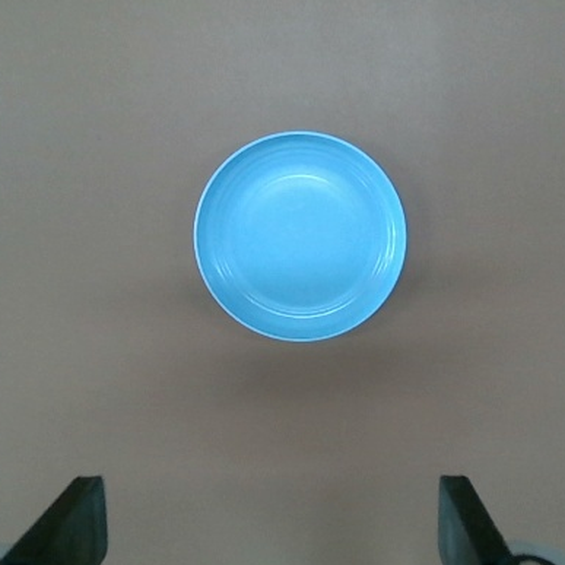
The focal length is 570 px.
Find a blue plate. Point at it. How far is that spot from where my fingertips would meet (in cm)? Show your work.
Where the fingertips would meet: at (274, 488), depth ≈ 16.4 cm
Blue plate: at (300, 221), depth ≈ 54.2 cm
Ahead = object depth − fingertip depth = 54.2 − 16.4 = 37.8 cm
Right of the fingertips ≈ 0.1 cm
Down from the fingertips ≈ -11.4 cm
Straight-line distance = √(ahead² + right² + down²) = √(37.8² + 0.1² + (-11.4)²) = 39.5 cm
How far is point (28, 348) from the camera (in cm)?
58.5
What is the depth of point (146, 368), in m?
0.586
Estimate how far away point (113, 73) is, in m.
0.524
